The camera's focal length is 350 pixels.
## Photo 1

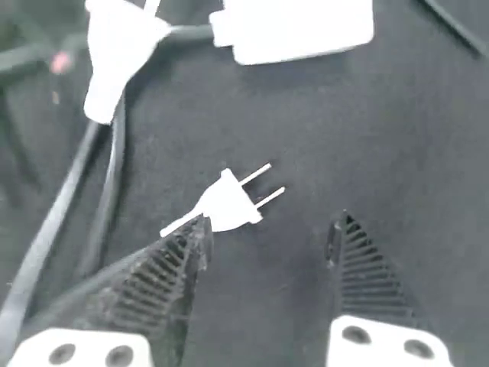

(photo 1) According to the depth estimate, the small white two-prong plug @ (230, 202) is 15cm from the camera.
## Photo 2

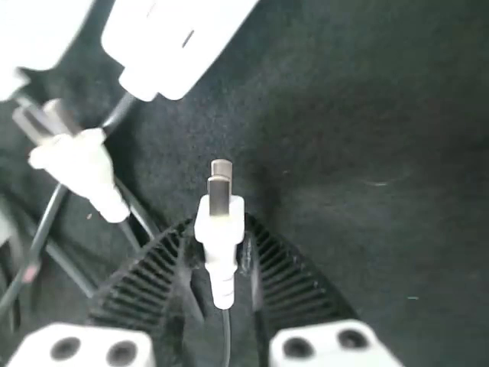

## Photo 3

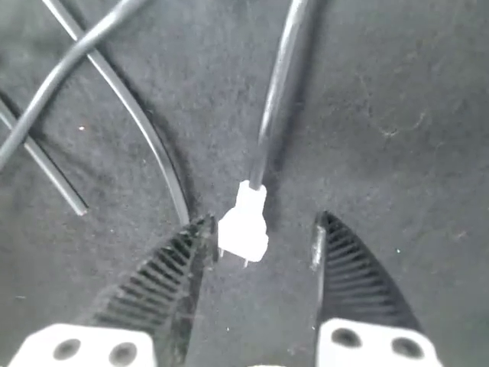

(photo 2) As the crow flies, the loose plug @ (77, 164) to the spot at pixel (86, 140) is 1cm.
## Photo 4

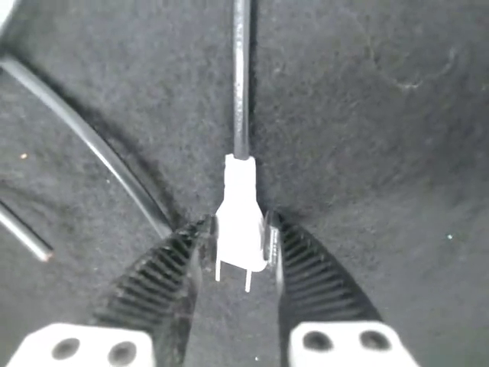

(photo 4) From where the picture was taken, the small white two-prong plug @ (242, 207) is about 12cm away.
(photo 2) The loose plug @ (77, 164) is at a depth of 12cm.
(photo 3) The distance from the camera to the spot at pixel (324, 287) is 9cm.
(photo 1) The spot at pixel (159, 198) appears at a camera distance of 14cm.
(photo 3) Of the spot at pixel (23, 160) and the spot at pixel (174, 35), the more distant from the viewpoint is the spot at pixel (23, 160).
